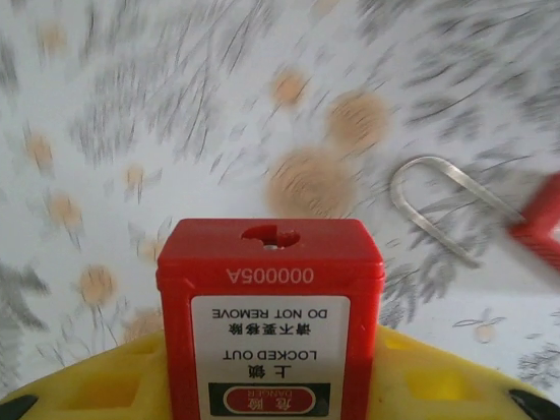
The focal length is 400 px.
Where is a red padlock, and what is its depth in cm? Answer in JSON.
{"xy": [271, 300], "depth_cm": 6.5}
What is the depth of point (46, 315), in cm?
20.0
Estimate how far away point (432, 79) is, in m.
0.194
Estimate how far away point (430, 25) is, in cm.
19.7
